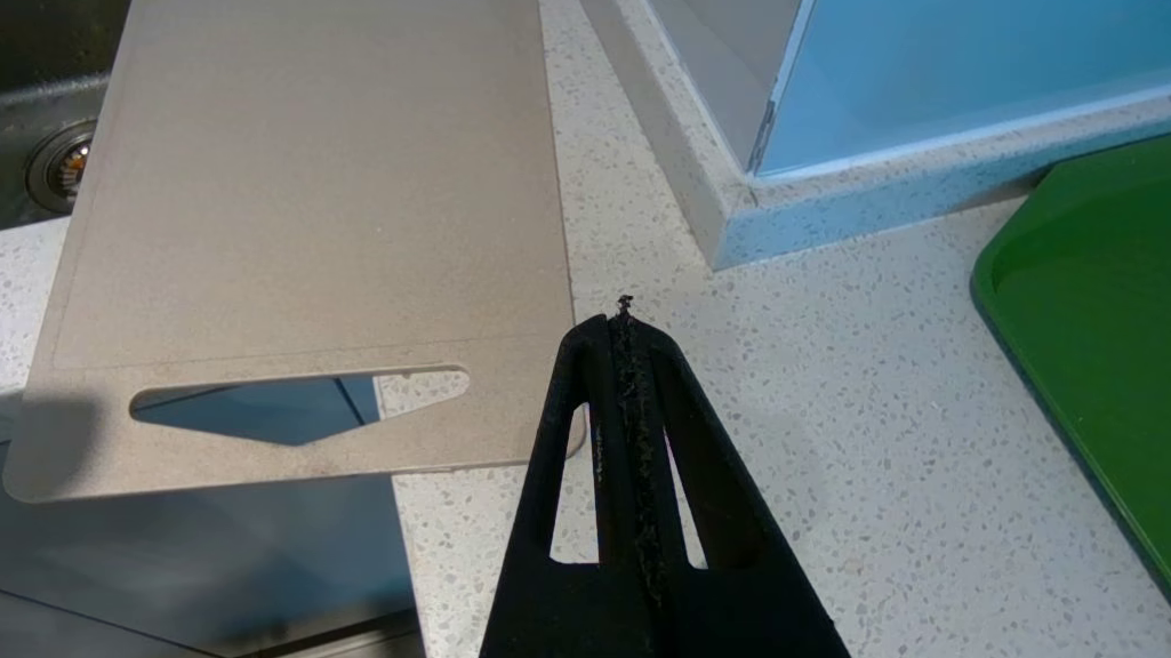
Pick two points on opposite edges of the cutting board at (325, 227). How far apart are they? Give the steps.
Actual span ≈ 26.0 cm
Endpoints: (70, 227), (561, 227)
Span in the image = 561 - 70 = 491 px
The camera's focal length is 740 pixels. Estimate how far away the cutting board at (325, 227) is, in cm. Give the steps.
Distance = focal length · actual span / span in the image = 740 · 26.0 / 491 = 39.2 cm
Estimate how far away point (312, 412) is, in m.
0.355
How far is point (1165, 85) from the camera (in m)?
0.352
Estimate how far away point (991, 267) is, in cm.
34.5
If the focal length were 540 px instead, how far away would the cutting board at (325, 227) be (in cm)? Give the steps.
Distance = focal length · actual span / span in the image = 540 · 26.0 / 491 = 28.6 cm
